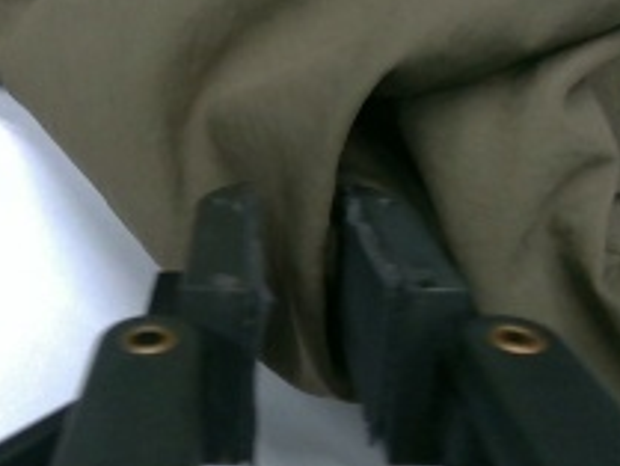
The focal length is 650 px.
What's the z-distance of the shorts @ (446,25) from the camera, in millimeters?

around 112 mm

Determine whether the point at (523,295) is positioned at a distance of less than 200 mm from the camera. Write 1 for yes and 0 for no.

1

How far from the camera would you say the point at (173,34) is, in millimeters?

around 128 mm

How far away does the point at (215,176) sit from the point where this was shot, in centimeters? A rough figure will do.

around 13 cm

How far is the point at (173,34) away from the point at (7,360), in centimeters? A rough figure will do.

around 8 cm

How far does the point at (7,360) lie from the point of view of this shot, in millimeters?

around 131 mm

